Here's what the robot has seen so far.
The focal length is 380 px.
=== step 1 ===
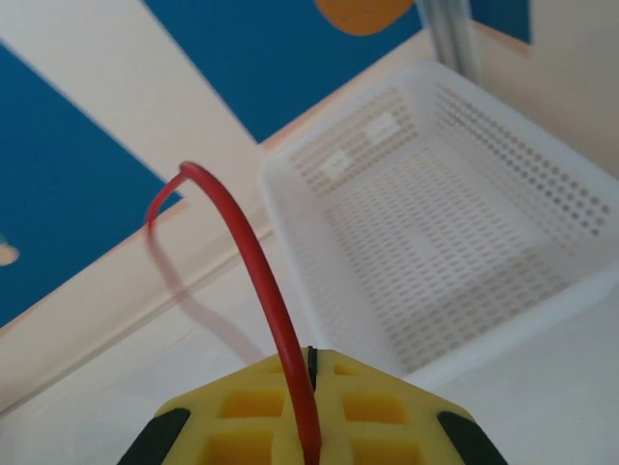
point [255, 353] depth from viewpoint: 18.9 in.
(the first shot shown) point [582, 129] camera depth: 14.2 in.
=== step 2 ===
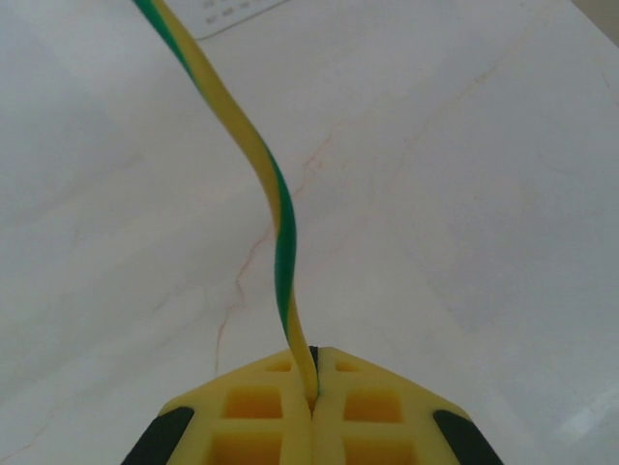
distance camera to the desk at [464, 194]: 8.1 in.
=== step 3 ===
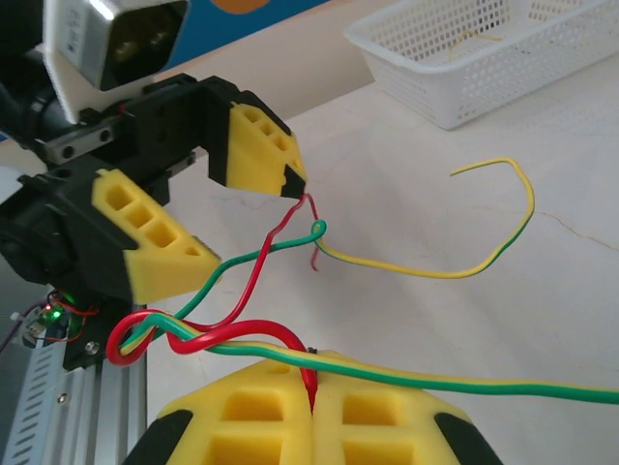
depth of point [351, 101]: 24.9 in.
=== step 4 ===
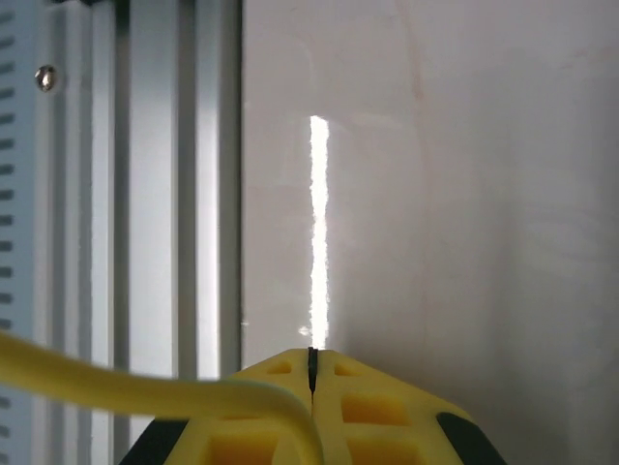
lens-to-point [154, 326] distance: 5.1 in.
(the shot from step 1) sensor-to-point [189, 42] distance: 15.5 in.
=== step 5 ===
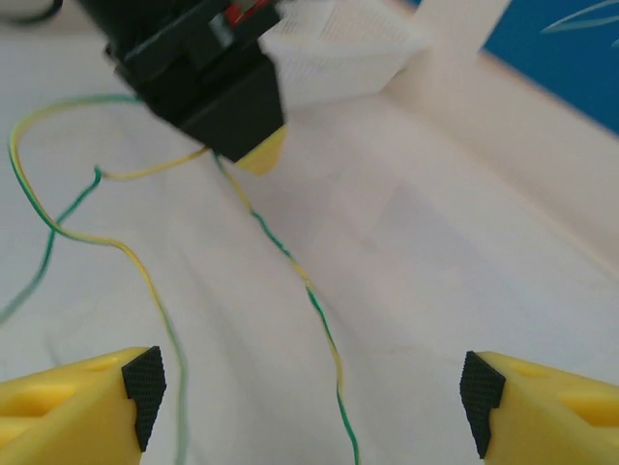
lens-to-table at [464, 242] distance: 17.6 in.
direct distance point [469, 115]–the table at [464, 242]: 9.8 in.
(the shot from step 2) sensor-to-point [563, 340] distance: 7.3 in.
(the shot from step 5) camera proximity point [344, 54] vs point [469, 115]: Point [344, 54].
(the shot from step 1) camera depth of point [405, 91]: 19.1 in.
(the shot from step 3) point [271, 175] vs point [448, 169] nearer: Point [271, 175].
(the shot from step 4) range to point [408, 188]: 4.0 in.
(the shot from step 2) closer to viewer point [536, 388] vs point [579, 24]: Point [536, 388].
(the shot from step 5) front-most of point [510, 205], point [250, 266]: Point [250, 266].
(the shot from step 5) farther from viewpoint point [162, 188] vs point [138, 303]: Point [162, 188].
